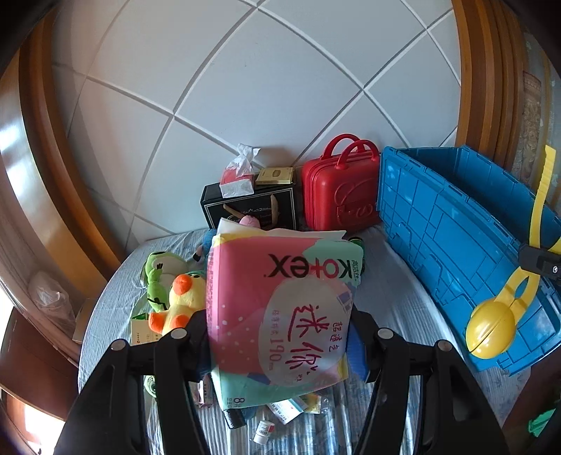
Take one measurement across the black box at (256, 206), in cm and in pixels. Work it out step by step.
Real size: about 27.8 cm
Edge pixels: (201, 206), (295, 206)
Size in pixels = 295 - 201 = 94 px
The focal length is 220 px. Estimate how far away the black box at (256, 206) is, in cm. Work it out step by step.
Depth = focal length * real size / size in pixels = 220 * 27.8 / 94 = 65.1 cm
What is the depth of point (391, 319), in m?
0.44
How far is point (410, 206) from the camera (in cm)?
41.6
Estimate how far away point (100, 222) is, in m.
0.62
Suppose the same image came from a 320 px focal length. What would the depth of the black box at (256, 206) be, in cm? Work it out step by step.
Depth = focal length * real size / size in pixels = 320 * 27.8 / 94 = 94.6 cm
